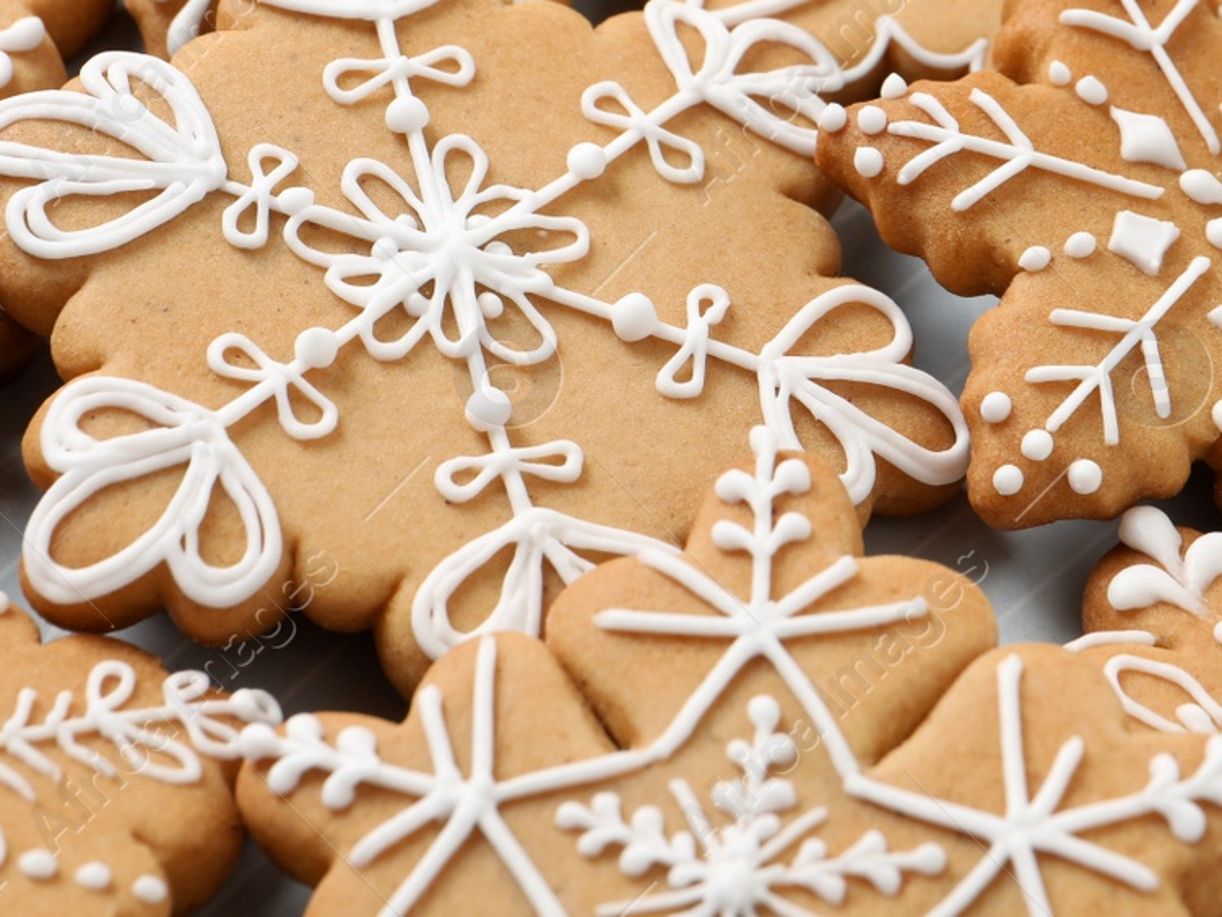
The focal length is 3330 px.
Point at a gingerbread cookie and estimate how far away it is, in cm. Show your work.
Location: (426, 299)
Edges: (5, 306), (894, 306)
Span in pixels = 894 - 5 = 889 px
True span ~ 8.4 cm
Distance = focal length * true span / span in pixels = 3330 * 8.4 / 889 = 31.5 cm
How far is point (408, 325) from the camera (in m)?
0.313
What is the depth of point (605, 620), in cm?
29.3
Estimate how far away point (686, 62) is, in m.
0.334
